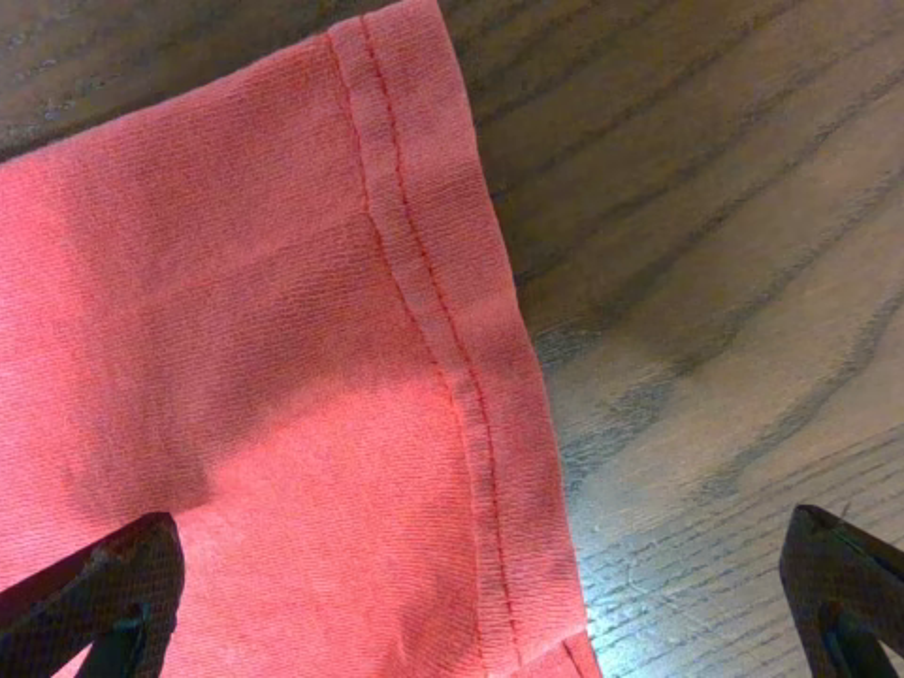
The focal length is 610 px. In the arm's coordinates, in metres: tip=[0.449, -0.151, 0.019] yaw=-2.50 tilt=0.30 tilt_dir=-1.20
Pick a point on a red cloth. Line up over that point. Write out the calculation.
Red cloth: at (204, 338)
Spot straight below the gripper: (465, 497)
Error right in the picture ≈ -0.049 m
Error up in the picture ≈ 0.032 m
Picture right, in the arm's axes = (cos(yaw), sin(yaw)) = (cos(-2.50), sin(-2.50)) = (-0.801, -0.598)
Picture up, in the arm's axes = (-sin(yaw), cos(yaw)) = (0.598, -0.801)
Move = error right × picture right + error up × picture up = -0.049 × (-0.801, -0.598) + 0.032 × (0.598, -0.801) = (0.058, 0.004) m
Target = tip + move = (0.449, -0.151) + (0.058, 0.004) = (0.507, -0.147) m
Distance to move = √(0.058² + 0.004²) = 0.058 m
Lined up already (within 0.02 m)? 0.058 ≥ 0.02, so no
